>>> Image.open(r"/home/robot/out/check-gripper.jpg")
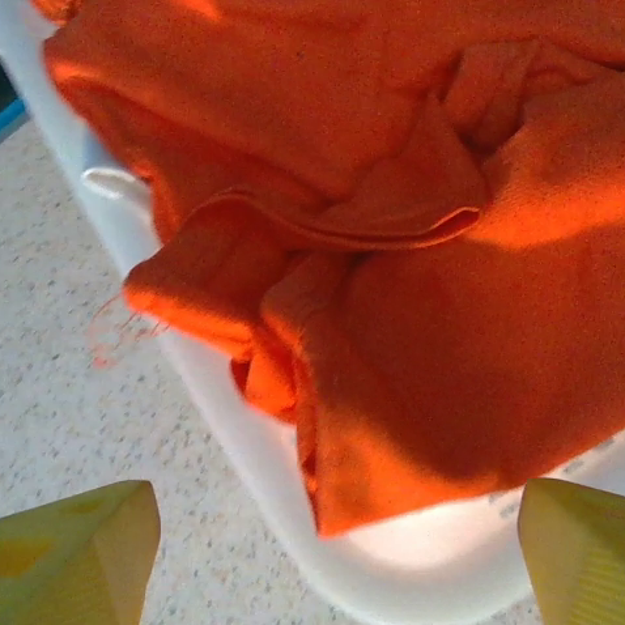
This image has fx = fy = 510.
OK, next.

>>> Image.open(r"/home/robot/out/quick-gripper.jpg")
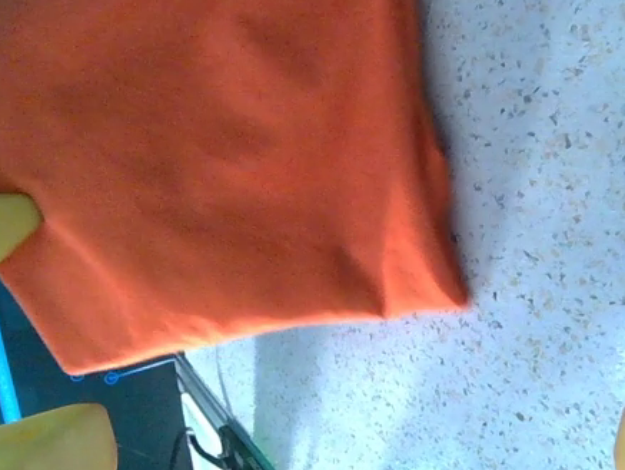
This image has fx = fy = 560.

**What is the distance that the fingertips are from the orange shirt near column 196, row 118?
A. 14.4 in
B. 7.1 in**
B.

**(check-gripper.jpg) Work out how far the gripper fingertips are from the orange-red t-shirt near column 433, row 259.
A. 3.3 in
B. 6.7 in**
A.

